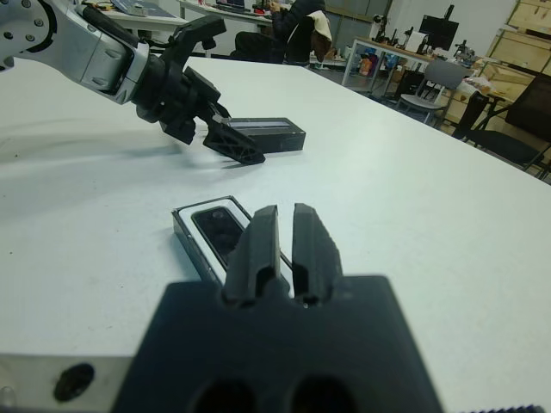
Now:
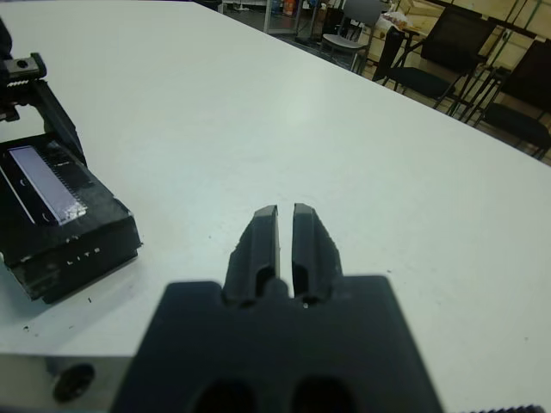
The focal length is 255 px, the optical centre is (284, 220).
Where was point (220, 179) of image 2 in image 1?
[366, 250]
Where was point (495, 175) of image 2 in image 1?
out of view
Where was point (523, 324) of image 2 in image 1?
out of view
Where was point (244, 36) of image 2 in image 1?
[350, 102]
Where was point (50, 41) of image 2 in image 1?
hidden
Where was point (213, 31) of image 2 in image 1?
[323, 96]
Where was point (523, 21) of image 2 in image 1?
out of view
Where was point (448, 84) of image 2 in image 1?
[536, 152]
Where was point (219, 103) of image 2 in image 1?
[345, 168]
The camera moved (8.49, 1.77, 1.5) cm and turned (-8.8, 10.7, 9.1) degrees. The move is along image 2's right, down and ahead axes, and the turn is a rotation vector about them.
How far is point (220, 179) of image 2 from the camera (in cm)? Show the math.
Same point in image 1: (366, 250)
Lens distortion: small
Corrected for the turn = (366, 250) rotated by (8.8, -10.7, -9.1) degrees = (316, 201)
Disparity in x = 316 − 220 = 96 px
Pixels from centre = 316 − 284 = 32 px
Depth = (focal length × move right − pixels from centre × move ahead) / disparity = (255 × 8.49 − 32 × 1.5) / 96 = (2164.95 − 48) / 96 = 2116.95 / 96 = 22.1 cm
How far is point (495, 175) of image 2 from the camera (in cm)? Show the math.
Same point in image 1: out of view, so can't triangulate
Depth by eye ≈ 33.3 cm
